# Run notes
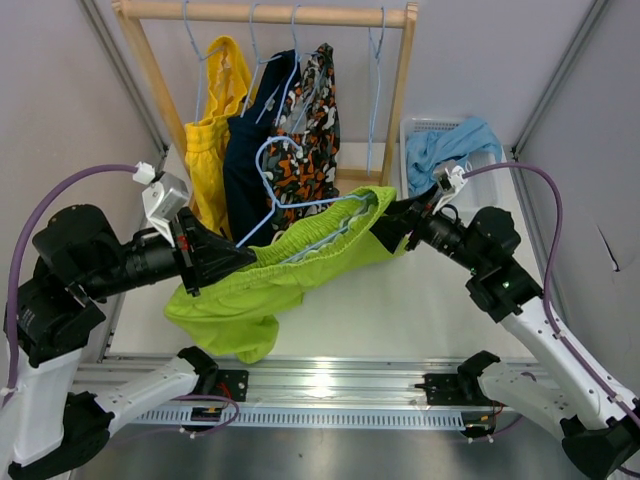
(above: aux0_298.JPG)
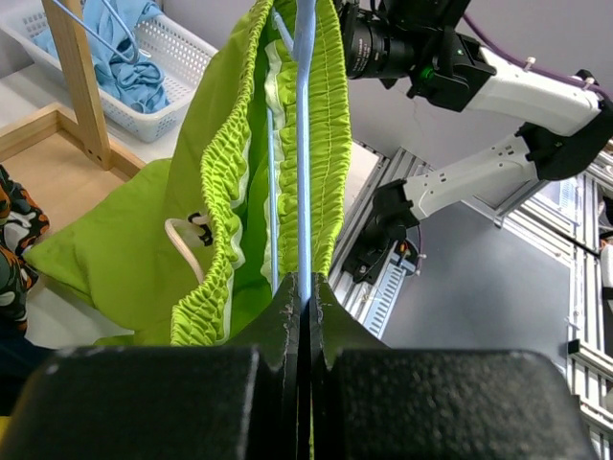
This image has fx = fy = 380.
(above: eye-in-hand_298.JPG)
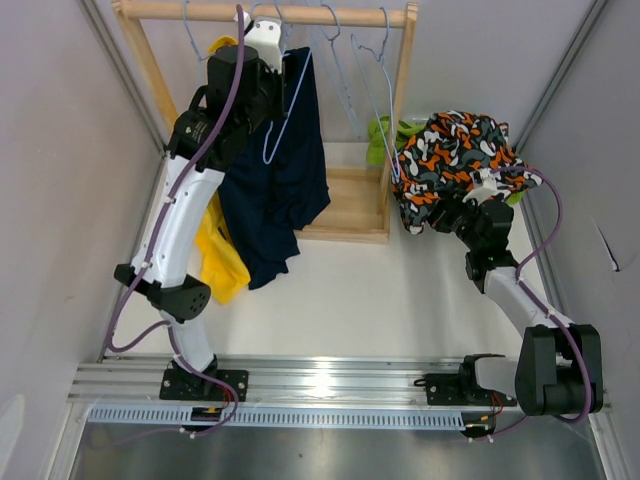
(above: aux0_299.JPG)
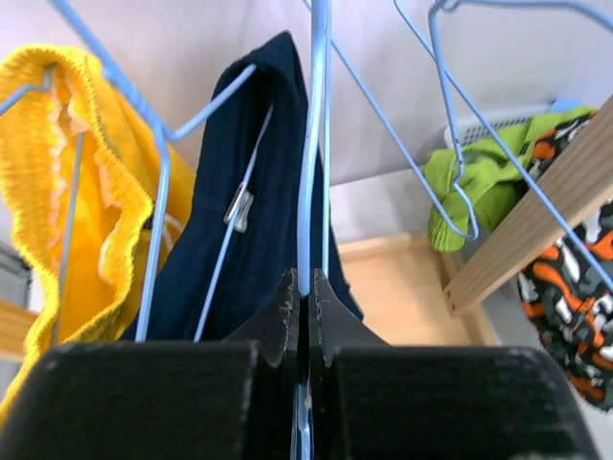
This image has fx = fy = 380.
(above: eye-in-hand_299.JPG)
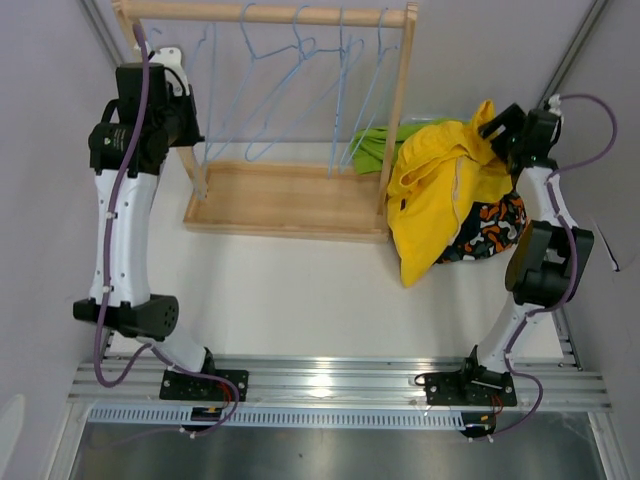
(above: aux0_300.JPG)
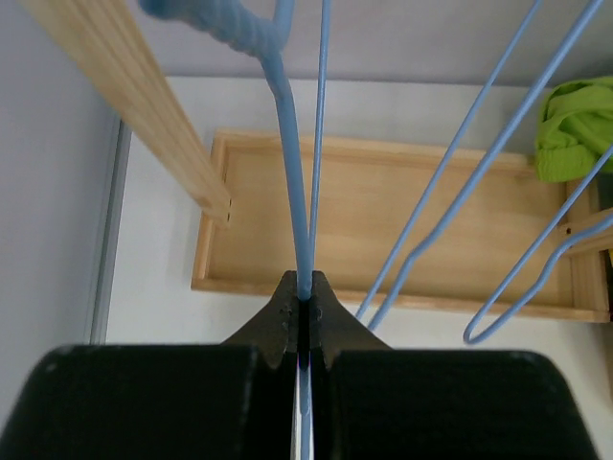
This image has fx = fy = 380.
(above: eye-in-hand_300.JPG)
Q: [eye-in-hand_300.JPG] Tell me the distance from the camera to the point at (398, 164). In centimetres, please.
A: 59.3 centimeters
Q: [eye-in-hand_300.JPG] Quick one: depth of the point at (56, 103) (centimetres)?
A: 51.0 centimeters
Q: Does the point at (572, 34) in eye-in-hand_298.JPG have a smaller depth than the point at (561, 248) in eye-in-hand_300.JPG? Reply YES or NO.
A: NO
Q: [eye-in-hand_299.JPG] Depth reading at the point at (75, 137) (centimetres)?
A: 30.8 centimeters
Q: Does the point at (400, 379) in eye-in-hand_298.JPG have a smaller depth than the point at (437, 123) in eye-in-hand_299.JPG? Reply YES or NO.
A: YES
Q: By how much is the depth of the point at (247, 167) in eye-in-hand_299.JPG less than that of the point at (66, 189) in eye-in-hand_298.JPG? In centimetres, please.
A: 33.3 centimeters
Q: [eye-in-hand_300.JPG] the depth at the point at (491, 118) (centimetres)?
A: 62.7 centimeters
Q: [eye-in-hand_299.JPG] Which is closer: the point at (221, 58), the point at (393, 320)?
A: The point at (221, 58)
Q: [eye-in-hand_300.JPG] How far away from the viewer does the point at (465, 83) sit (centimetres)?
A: 64.3 centimeters
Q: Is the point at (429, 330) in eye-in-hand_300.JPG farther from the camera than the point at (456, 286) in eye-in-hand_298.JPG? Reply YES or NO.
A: NO
